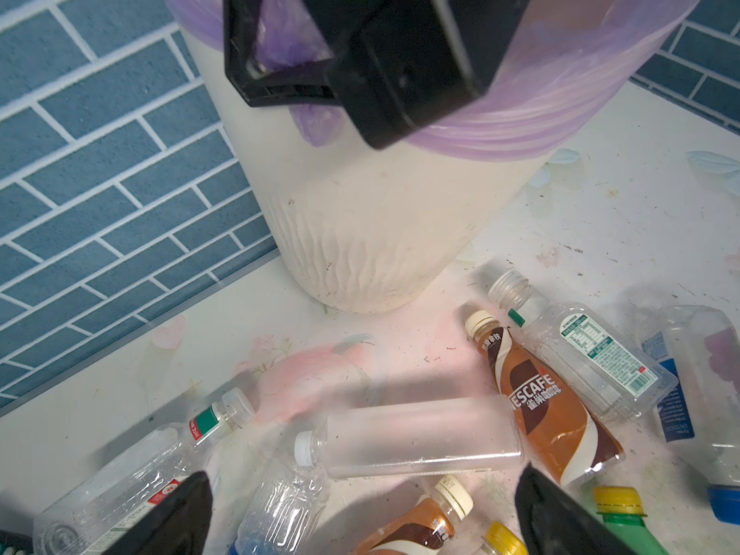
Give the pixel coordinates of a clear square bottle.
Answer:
[420,436]

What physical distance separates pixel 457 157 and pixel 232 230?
38.6cm

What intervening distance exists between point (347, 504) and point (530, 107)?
332 millimetres

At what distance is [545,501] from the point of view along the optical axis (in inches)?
2.94

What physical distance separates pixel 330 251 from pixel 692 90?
0.665 m

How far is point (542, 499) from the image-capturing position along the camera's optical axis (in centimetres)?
7.5

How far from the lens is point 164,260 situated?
1.406ft

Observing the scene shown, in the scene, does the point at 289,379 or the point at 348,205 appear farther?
the point at 289,379

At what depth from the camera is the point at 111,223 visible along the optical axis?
0.363m

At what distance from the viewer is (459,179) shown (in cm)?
16.5

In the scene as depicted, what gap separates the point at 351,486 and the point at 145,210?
14.83 inches

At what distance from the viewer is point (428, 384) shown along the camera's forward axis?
34.3cm

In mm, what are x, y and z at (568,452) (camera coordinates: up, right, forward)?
(-131, 159, 243)

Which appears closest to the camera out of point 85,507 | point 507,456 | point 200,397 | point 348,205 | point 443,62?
point 443,62

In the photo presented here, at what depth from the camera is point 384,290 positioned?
31.2cm

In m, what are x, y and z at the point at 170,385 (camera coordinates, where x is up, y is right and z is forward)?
(-0.134, -0.264, 0.395)

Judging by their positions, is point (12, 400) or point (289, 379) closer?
point (289, 379)

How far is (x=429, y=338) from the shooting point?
37.0cm
